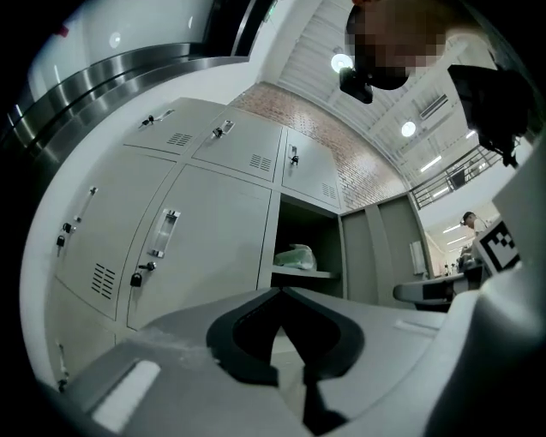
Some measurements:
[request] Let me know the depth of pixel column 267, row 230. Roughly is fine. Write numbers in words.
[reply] thirty-two centimetres
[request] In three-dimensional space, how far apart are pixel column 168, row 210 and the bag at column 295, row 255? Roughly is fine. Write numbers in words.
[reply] thirty-eight centimetres
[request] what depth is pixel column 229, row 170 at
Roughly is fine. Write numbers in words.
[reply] thirty-six centimetres
